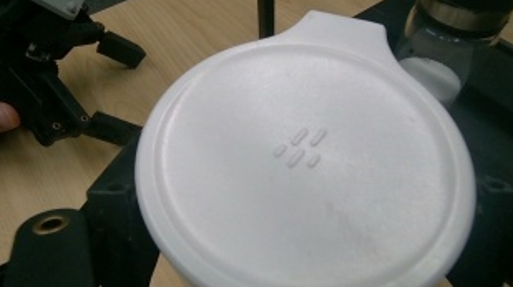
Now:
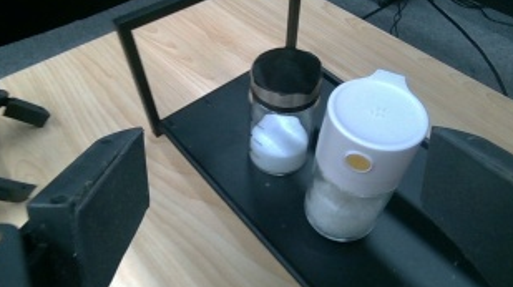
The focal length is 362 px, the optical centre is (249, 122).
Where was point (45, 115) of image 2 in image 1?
[141, 53]
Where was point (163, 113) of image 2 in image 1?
hidden
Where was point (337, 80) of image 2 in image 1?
hidden
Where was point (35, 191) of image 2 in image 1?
[140, 134]
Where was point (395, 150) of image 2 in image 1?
out of view
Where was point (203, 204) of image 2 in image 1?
hidden
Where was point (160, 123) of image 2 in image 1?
hidden
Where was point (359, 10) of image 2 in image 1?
out of view
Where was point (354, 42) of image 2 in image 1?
out of view
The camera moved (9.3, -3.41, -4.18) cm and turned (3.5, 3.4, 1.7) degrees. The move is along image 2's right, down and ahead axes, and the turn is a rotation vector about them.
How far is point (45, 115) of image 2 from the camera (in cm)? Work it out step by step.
Match in image 1: (141, 53)
Lens distortion: small
With the camera's turn undone = (141, 53) rotated by (-3.5, -3.4, -1.7) degrees = (117, 78)
Shift in x = 117 - 45 = 72 px
Pixels from centre = 117 - 249 = -132 px
Depth = (focal length × move right - pixels from centre × move ahead) / shift = (362 × 9.3 - (-132) × (-4.18)) / 72 = (3366.6 - 551.76) / 72 = 2814.84 / 72 = 39.1 cm
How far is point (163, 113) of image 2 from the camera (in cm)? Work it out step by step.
Match in image 1: hidden, so can't triangulate
Estimated depth ≈ 40.8 cm
